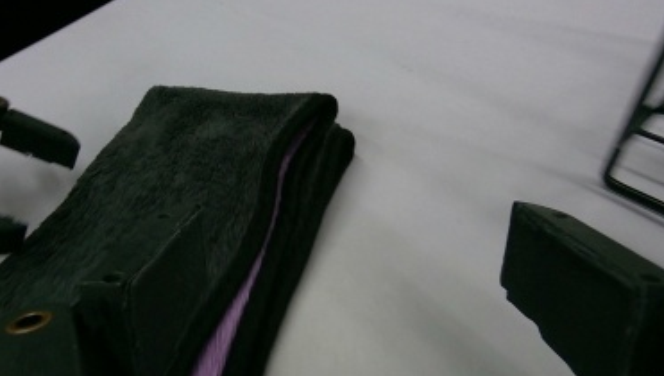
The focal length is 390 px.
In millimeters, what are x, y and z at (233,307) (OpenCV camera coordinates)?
(-41, 49, 159)

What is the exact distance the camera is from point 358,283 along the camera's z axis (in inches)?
6.56

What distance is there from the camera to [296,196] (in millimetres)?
189

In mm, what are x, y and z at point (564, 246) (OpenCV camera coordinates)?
(47, 12, 79)

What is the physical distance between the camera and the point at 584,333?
2.91 inches

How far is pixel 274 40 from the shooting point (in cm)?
30.8

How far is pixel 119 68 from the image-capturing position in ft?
1.11

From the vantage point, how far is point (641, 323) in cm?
6.4

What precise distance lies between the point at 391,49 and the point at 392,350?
0.20 m

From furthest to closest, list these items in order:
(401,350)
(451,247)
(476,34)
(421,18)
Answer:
1. (421,18)
2. (476,34)
3. (451,247)
4. (401,350)

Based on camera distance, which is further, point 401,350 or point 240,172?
point 240,172

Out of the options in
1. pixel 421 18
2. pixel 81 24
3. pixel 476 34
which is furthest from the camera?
pixel 81 24

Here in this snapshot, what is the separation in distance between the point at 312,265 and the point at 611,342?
12.3 cm

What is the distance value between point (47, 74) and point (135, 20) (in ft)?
0.33

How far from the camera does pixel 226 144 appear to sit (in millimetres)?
211

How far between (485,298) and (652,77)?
0.304ft

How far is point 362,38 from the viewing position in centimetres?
28.2

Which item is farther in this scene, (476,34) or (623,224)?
(476,34)

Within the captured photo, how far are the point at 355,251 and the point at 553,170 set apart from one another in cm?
9.8

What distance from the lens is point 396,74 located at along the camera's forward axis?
0.25 meters

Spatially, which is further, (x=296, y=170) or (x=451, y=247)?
(x=296, y=170)

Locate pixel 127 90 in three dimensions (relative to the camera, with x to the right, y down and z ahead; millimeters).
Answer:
(-166, -79, 312)

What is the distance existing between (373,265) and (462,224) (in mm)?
44
